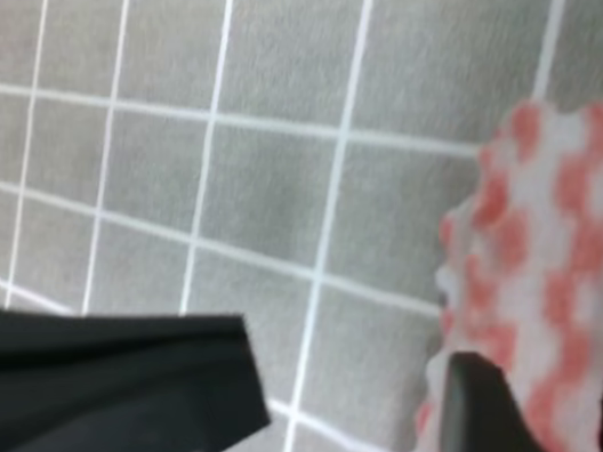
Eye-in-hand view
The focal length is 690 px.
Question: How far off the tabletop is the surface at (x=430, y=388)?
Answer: Its height is 0.0 inches.

